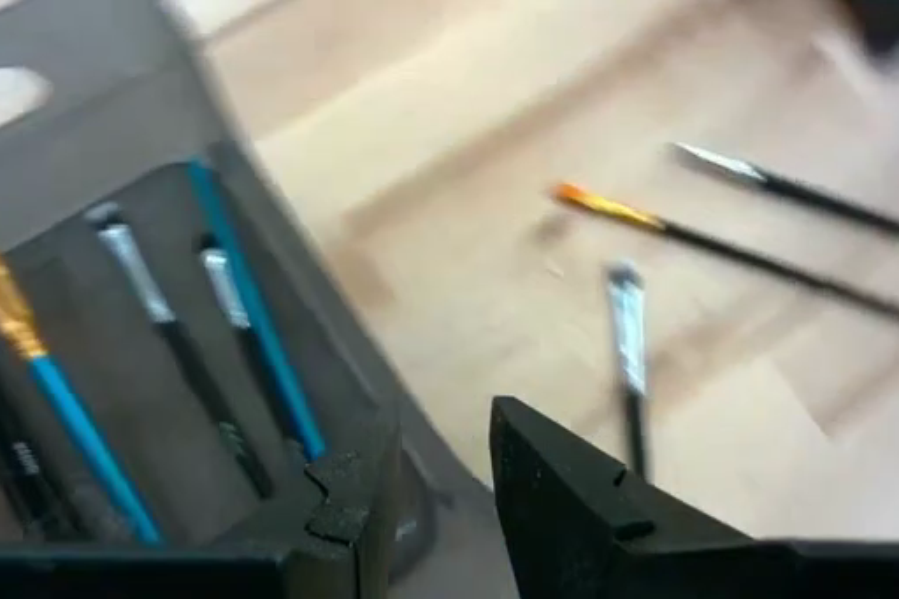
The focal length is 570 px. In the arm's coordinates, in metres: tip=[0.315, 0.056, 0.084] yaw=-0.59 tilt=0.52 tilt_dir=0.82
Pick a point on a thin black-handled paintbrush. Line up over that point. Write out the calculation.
Thin black-handled paintbrush: at (104, 216)
Where the gripper would land: (399, 419)
Error right in the image ≈ -0.109 m
Error up in the image ≈ 0.075 m
Image right, in the arm's axes = (cos(yaw), sin(yaw)) = (cos(-0.59), sin(-0.59)) = (0.831, -0.556)
Image up, in the arm's axes = (-sin(yaw), cos(yaw)) = (0.556, 0.831)
Move = error right × image right + error up × image up = -0.109 × (0.831, -0.556) + 0.075 × (0.556, 0.831) = (-0.049, 0.123) m
Goal = tip + move = (0.315, 0.056) + (-0.049, 0.123) = (0.266, 0.179) m
Length of the move = √((-0.049)² + 0.123²) = 0.132 m
Lined up before the move (within 0.02 m)? 0.132 ≥ 0.02, so no
